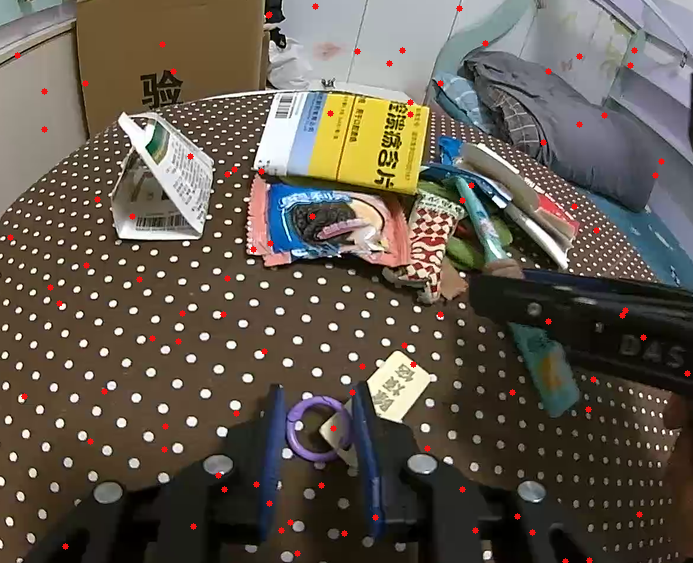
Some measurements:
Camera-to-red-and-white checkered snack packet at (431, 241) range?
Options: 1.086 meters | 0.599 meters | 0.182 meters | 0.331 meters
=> 0.182 meters
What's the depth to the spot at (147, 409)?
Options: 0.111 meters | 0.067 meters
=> 0.111 meters
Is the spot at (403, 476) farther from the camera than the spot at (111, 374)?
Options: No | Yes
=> No
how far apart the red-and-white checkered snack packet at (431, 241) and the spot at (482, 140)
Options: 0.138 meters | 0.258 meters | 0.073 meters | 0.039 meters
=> 0.258 meters
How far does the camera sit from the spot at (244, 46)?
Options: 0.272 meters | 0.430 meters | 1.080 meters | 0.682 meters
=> 0.682 meters
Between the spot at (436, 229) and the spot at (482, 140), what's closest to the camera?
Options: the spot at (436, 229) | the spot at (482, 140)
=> the spot at (436, 229)
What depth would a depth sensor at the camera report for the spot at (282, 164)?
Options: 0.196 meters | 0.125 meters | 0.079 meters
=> 0.196 meters
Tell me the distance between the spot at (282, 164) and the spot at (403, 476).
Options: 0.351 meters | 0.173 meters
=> 0.173 meters
